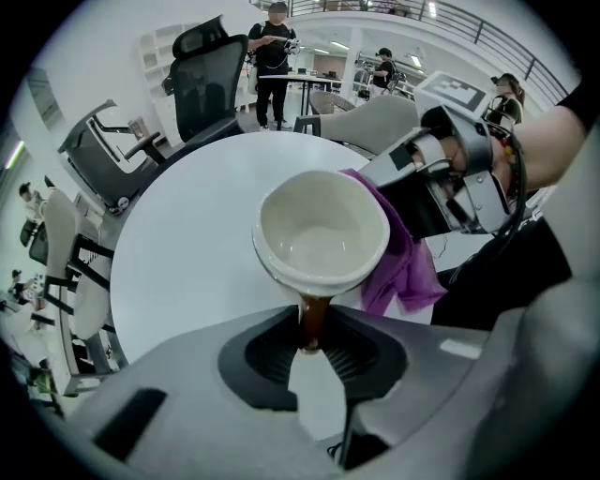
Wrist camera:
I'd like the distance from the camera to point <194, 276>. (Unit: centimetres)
I'd say 17.3 centimetres.

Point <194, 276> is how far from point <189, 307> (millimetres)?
It comes to 46 millimetres.

